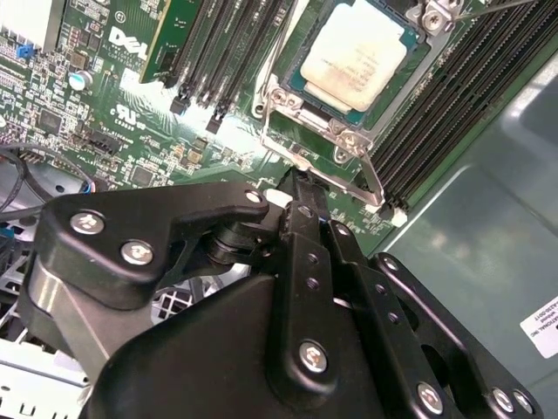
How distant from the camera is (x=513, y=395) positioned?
0.271ft

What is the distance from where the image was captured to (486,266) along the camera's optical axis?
16.4 centimetres

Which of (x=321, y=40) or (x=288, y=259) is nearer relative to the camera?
(x=288, y=259)

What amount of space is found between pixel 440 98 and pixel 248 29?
0.109 m

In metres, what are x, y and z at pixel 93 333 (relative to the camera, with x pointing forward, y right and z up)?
(0.061, -0.033, -0.022)

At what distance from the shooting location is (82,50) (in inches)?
7.00

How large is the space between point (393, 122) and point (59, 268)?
0.180 metres

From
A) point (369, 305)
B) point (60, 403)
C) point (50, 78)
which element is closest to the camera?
point (369, 305)

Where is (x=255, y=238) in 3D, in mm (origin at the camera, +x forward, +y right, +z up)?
(113, -7, -10)

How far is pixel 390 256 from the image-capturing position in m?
0.127

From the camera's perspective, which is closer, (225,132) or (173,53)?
(173,53)

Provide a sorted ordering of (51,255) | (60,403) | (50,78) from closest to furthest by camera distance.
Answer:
(51,255) < (50,78) < (60,403)

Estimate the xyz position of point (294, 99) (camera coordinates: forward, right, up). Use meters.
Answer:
(0.187, 0.009, 0.058)

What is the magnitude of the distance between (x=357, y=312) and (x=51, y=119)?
0.201 meters

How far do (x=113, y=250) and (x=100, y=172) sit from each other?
17.2 cm

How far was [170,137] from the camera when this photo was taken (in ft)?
0.667

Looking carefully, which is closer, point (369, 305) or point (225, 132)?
point (369, 305)

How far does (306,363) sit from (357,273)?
0.140 ft

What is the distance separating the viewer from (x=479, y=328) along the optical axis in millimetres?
153

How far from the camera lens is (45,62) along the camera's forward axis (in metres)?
0.181

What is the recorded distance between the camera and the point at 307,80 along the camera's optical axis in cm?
18.0

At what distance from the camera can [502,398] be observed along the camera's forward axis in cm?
7.9

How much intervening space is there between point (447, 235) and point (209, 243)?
0.146m
